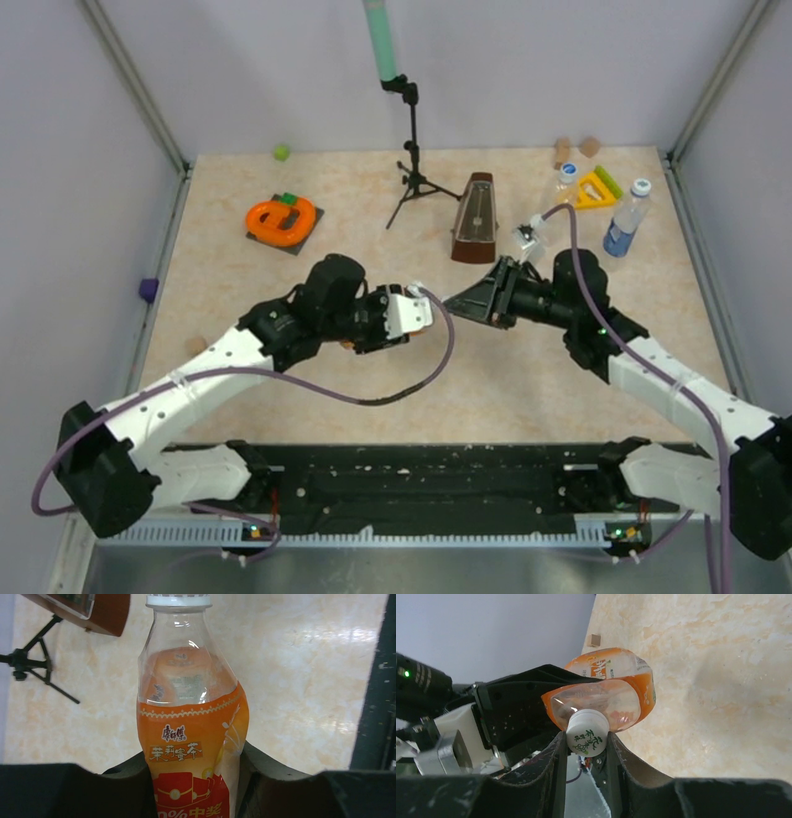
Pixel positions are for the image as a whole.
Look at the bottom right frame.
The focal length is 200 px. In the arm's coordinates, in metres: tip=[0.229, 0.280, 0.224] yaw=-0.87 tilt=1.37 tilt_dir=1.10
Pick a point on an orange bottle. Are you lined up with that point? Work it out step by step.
Orange bottle: at (606, 687)
Spot straight below the gripper: (742, 745)
Error right in the image ≈ -0.006 m
Error up in the image ≈ 0.043 m
Image right, in the arm's axes = (cos(yaw), sin(yaw)) = (cos(-0.87), sin(-0.87)) = (0.645, -0.764)
Image up, in the arm's axes = (-sin(yaw), cos(yaw)) = (0.764, 0.645)
Move = error right × image right + error up × image up = -0.006 × (0.645, -0.764) + 0.043 × (0.764, 0.645) = (0.029, 0.032) m
New position = tip + move = (0.229, 0.280) + (0.029, 0.032) = (0.258, 0.312) m
Distance to move = √(0.029² + 0.032²) = 0.043 m
Lined up (within 0.02 m)? 0.043 ≥ 0.02, so no
